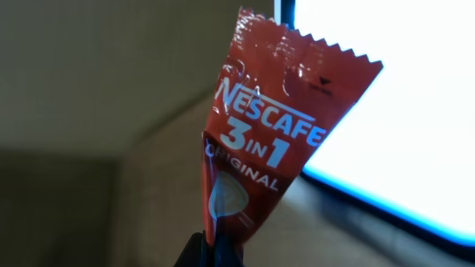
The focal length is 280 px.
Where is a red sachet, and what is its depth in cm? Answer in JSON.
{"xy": [293, 84], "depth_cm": 6.8}
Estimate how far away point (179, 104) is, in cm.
37.0
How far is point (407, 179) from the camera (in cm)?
13.0
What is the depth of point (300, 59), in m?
0.067
